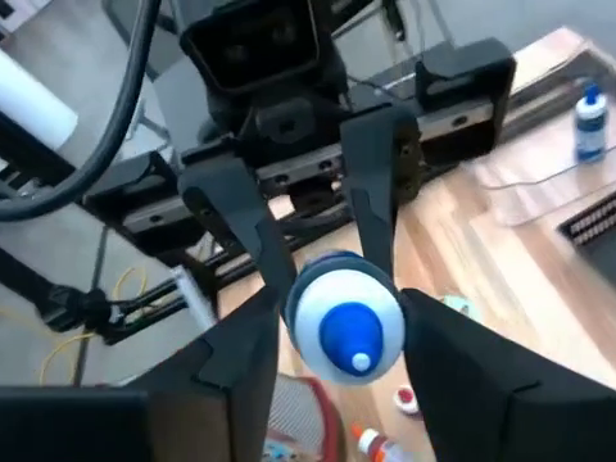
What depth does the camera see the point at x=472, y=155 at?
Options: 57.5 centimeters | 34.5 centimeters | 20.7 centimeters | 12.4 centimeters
20.7 centimeters
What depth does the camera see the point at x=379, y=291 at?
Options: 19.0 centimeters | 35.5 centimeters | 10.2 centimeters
10.2 centimeters
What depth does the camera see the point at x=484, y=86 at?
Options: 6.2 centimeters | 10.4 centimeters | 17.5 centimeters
17.5 centimeters
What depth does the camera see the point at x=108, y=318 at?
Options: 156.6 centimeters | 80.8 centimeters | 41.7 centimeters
80.8 centimeters
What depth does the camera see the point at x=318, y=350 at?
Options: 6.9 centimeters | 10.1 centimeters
10.1 centimeters
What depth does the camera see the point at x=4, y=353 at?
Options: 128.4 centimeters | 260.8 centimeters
260.8 centimeters
